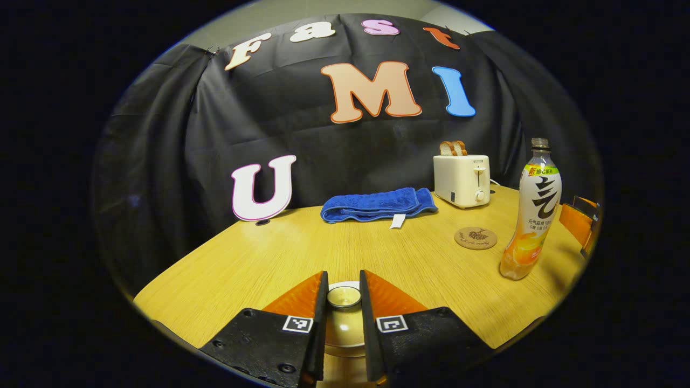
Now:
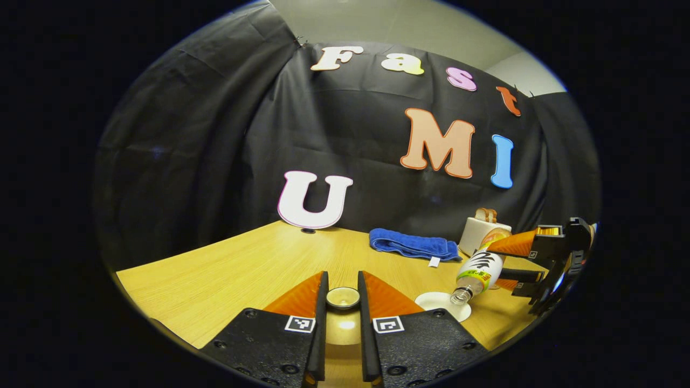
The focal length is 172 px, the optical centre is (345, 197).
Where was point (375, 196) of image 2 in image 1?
[323, 164]
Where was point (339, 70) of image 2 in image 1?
[250, 60]
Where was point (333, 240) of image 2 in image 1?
[289, 224]
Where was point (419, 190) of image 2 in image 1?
[366, 142]
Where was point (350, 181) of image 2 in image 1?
[293, 157]
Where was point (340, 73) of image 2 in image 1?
[252, 62]
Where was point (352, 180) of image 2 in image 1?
[294, 156]
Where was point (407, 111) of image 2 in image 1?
[323, 69]
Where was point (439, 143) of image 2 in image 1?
[369, 89]
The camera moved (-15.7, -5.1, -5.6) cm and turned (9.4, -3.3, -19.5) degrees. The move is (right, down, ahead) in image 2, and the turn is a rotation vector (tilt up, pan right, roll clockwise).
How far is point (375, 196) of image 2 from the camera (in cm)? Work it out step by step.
In image 1: (323, 164)
Lens distortion: small
With the camera's turn undone = (323, 164) rotated by (-9.4, 3.3, 19.5) degrees = (340, 189)
Shift in x = 340 − 375 = -35 px
Pixels from centre = 340 − 345 = -5 px
Depth = (focal length × move right − pixels from centre × move ahead) ÷ shift = (172 × (-15.7) − (-5) × (-5.6)) ÷ (-35) = (-2700.4 − 28) ÷ (-35) = -2728.4 ÷ (-35) = 78.0 cm
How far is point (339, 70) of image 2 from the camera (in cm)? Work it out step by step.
In image 1: (250, 60)
Lens distortion: too large to triangulate
Depth ≈ 74.5 cm
